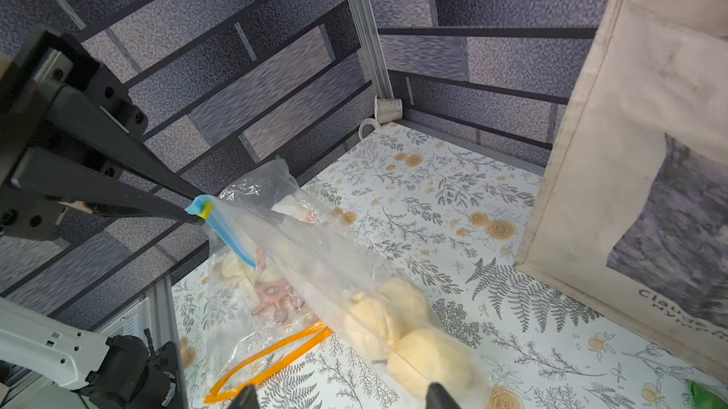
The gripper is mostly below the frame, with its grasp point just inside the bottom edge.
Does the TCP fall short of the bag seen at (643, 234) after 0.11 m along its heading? yes
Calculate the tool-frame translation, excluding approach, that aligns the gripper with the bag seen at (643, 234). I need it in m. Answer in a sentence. Aligning the claw with the bag seen at (643, 234) in gripper coordinates takes 0.28 m to the right and 0.04 m down.
